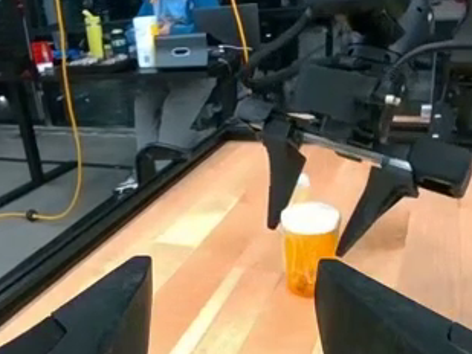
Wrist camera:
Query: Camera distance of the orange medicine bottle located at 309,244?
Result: Looks like 38.4 cm.
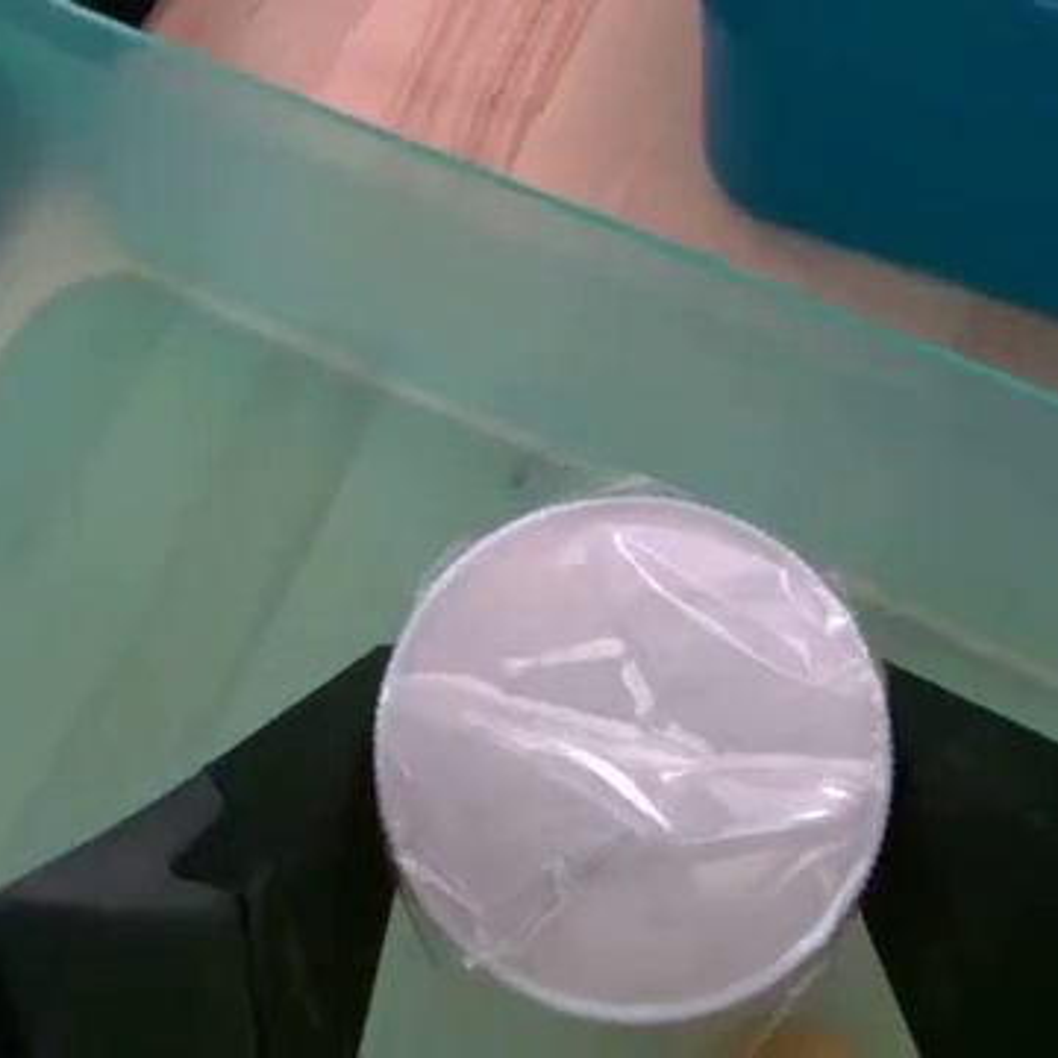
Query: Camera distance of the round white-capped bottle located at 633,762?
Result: Looks like 8.1 cm.
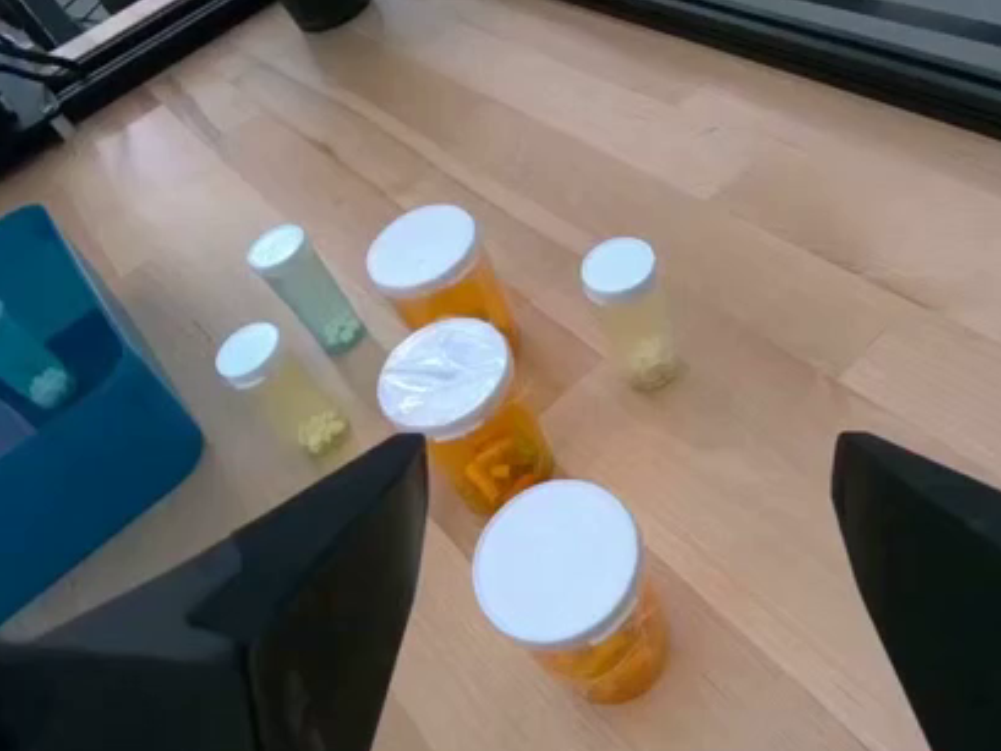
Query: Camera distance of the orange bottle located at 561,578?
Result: Looks like 21.3 cm.
